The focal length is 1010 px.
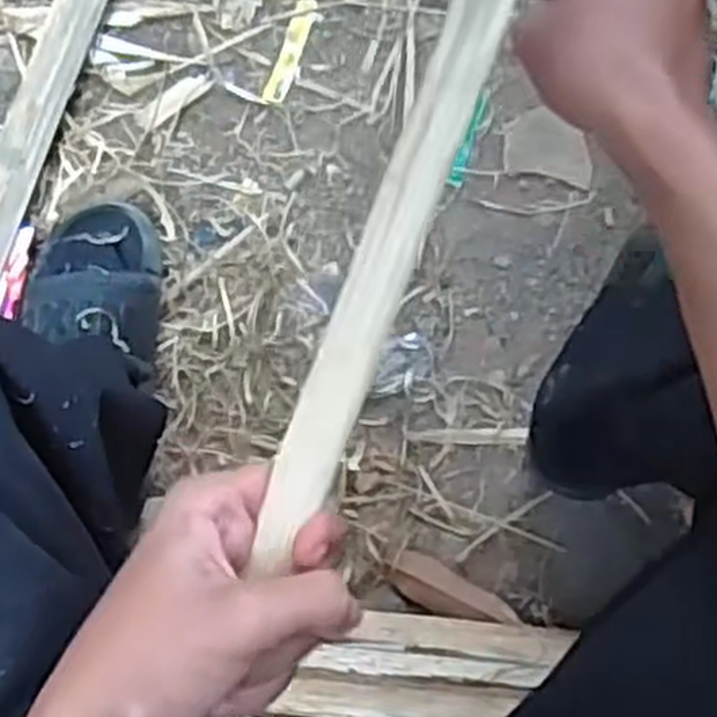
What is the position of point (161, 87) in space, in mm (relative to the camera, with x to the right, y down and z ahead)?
(-169, -232, 848)

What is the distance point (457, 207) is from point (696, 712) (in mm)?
533

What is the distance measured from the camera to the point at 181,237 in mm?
818

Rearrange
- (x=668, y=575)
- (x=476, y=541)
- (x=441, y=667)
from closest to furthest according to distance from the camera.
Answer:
(x=668, y=575), (x=441, y=667), (x=476, y=541)

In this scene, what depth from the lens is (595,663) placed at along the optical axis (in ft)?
1.416

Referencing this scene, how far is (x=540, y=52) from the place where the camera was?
1.498ft

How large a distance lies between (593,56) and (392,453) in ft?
1.491

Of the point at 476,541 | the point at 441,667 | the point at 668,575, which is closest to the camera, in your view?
the point at 668,575

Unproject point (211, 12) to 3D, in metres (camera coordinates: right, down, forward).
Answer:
(-0.126, -0.295, 0.851)

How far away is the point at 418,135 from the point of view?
36.8 centimetres

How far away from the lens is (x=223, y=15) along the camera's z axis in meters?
0.852

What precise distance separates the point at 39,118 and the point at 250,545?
573 millimetres

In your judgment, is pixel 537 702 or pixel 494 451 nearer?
pixel 537 702

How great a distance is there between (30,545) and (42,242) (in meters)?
0.511

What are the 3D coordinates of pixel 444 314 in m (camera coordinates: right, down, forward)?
(0.069, -0.036, 0.850)

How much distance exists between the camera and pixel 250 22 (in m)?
0.854

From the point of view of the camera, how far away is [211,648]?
315mm

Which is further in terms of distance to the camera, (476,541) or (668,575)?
(476,541)

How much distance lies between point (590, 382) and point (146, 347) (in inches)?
13.43

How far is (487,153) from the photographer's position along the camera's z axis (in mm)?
860

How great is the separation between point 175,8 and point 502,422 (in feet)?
1.459

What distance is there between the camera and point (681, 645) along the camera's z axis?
407mm
